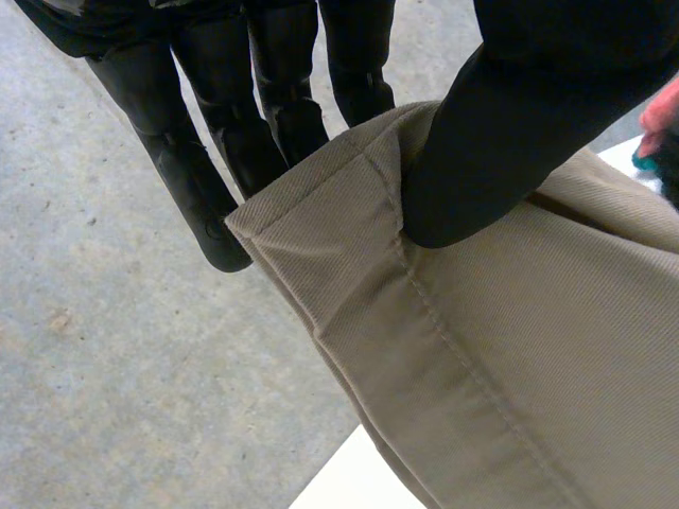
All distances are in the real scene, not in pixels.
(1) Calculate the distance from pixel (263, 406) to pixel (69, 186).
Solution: ~0.416 m
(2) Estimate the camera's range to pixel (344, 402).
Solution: ~0.651 m
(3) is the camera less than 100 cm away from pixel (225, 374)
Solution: yes
